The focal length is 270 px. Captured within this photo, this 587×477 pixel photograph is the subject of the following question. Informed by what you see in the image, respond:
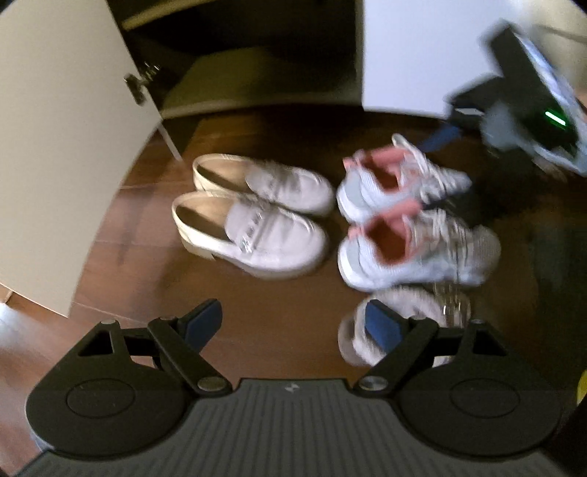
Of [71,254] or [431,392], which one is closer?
[431,392]

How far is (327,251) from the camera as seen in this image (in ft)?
1.353

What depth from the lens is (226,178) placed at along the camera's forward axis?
0.406 metres

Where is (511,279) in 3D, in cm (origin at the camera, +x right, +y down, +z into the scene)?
(36.7, 6.3, 35.9)

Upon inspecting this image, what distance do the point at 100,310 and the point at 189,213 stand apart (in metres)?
0.278

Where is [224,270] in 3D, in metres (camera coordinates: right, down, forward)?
(-0.114, 0.044, 0.421)

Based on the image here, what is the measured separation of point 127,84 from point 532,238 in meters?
0.766

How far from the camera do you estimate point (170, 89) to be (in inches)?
17.47

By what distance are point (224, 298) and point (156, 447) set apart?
0.375 meters

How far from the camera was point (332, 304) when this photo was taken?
1.241ft

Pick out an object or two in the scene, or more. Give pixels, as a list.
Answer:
- bottom shelf (256,81)
- fuzzy pale slipper (404,315)
- open cabinet door (73,110)

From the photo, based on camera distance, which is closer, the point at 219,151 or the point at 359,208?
the point at 359,208

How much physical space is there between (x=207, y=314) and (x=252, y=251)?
0.239 meters

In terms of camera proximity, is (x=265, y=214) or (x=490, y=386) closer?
(x=490, y=386)

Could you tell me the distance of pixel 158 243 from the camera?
0.459 metres

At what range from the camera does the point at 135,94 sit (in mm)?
344

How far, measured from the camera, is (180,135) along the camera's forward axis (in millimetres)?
533

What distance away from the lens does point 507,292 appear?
350mm
